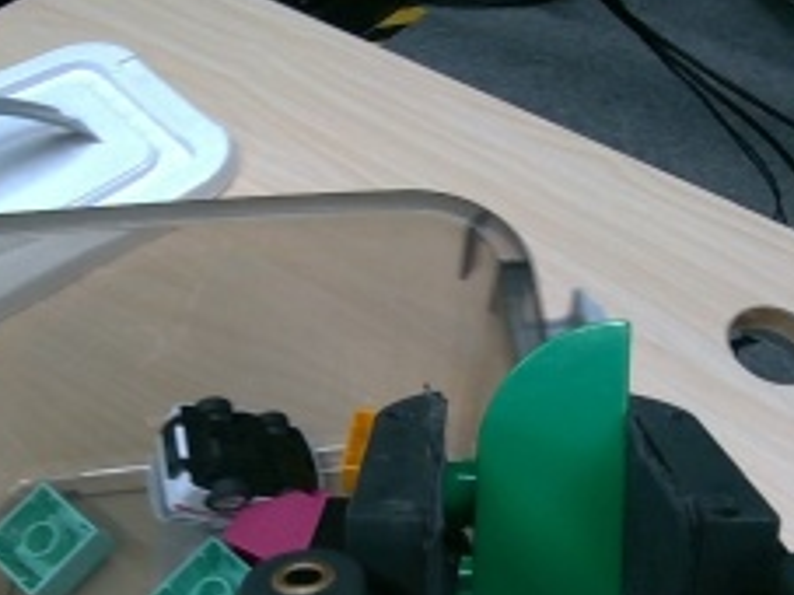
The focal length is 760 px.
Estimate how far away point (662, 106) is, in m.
1.50
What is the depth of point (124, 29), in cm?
51.0
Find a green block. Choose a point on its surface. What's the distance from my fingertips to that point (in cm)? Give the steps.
Where the fingertips would meet: at (524, 450), depth ≈ 11.2 cm
Green block: at (47, 544), depth ≈ 29.5 cm
Ahead = object depth - fingertip depth = 29.5 - 11.2 = 18.3 cm
Right of the fingertips ≈ -17.1 cm
Down from the fingertips ≈ 4.7 cm
Straight-line distance = √(ahead² + right² + down²) = √(18.3² + (-17.1)² + 4.7²) = 25.5 cm
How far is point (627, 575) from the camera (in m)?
0.10
